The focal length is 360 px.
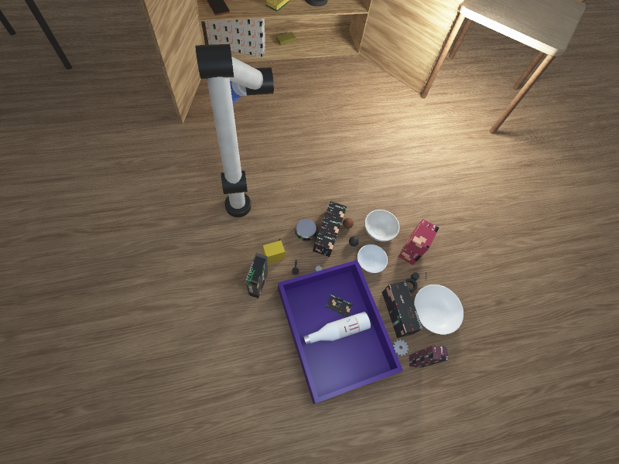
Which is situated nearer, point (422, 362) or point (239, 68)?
point (239, 68)

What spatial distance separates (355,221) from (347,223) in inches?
2.58

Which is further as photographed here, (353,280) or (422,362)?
(353,280)

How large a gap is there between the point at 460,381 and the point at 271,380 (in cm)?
64.2

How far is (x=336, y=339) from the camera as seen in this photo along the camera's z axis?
121.7 cm

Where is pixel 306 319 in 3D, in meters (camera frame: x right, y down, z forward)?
(-0.012, 0.310, 1.275)

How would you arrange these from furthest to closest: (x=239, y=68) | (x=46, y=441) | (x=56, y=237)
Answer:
(x=56, y=237) > (x=46, y=441) > (x=239, y=68)

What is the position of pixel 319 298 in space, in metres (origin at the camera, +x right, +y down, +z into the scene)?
(0.038, 0.244, 1.314)

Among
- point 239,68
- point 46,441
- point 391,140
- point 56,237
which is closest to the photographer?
point 239,68

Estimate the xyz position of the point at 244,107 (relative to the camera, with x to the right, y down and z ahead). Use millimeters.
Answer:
(-303, -582, 1692)

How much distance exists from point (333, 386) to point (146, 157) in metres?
1.172

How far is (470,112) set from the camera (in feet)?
5.955

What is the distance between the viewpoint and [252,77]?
1052 mm

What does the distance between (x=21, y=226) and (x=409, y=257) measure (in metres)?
1.453

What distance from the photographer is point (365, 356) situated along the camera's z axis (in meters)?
1.238

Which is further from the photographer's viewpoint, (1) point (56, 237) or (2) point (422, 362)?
(1) point (56, 237)

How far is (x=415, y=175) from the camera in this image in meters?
1.608

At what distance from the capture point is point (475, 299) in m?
1.371

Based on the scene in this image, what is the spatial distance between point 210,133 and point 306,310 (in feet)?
2.937

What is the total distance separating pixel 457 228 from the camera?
150.4 centimetres

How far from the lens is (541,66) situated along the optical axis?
1.429m

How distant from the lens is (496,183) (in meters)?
1.629

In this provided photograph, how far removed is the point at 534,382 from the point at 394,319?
1.735ft
